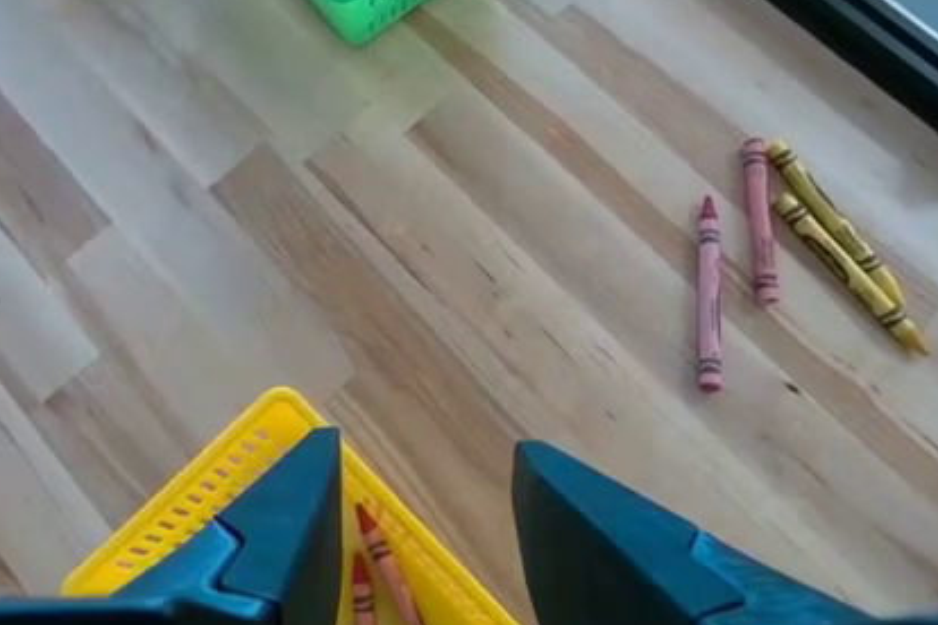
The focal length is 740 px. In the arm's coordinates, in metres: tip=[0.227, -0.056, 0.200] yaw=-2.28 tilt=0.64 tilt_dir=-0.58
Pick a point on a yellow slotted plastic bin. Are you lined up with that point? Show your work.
Yellow slotted plastic bin: at (164, 524)
Going straight down, the gripper lands at: (449, 520)
Offset right in the image ≈ -0.107 m
Offset up in the image ≈ -0.003 m
Image right, in the arm's axes = (cos(yaw), sin(yaw)) = (cos(-2.28), sin(-2.28)) = (-0.651, -0.759)
Image up, in the arm's axes = (-sin(yaw), cos(yaw)) = (0.759, -0.651)
Move = offset right × image right + offset up × image up = -0.107 × (-0.651, -0.759) + (-0.003) × (0.759, -0.651) = (0.067, 0.083) m
New position = tip + move = (0.227, -0.056) + (0.067, 0.083) = (0.294, 0.027) m
Length of the move = √(0.067² + 0.083²) = 0.107 m
Lined up (within 0.02 m)? 0.107 ≥ 0.02, so no
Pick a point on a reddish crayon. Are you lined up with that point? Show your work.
Reddish crayon: at (712, 365)
Going straight down, the gripper lands at: (449, 520)
Offset right in the image ≈ 0.116 m
Offset up in the image ≈ 0.065 m
Image right, in the arm's axes = (cos(yaw), sin(yaw)) = (cos(-2.28), sin(-2.28)) = (-0.651, -0.759)
Image up, in the arm's axes = (-sin(yaw), cos(yaw)) = (0.759, -0.651)
Move = offset right × image right + offset up × image up = 0.116 × (-0.651, -0.759) + 0.065 × (0.759, -0.651) = (-0.026, -0.130) m
New position = tip + move = (0.227, -0.056) + (-0.026, -0.130) = (0.201, -0.186) m
Length of the move = √((-0.026)² + (-0.130)²) = 0.133 m
Lined up (within 0.02 m)? 0.133 ≥ 0.02, so no
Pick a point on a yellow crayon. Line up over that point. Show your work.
Yellow crayon: at (794, 211)
Going straight down, the gripper lands at: (449, 520)
Offset right in the image ≈ 0.161 m
Offset up in the image ≈ 0.135 m
Image right, in the arm's axes = (cos(yaw), sin(yaw)) = (cos(-2.28), sin(-2.28)) = (-0.651, -0.759)
Image up, in the arm's axes = (-sin(yaw), cos(yaw)) = (0.759, -0.651)
Move = offset right × image right + offset up × image up = 0.161 × (-0.651, -0.759) + 0.135 × (0.759, -0.651) = (-0.002, -0.210) m
New position = tip + move = (0.227, -0.056) + (-0.002, -0.210) = (0.225, -0.266) m
Length of the move = √((-0.002)² + (-0.210)²) = 0.210 m
Lined up before moving (within 0.02 m)? 0.210 ≥ 0.02, so no
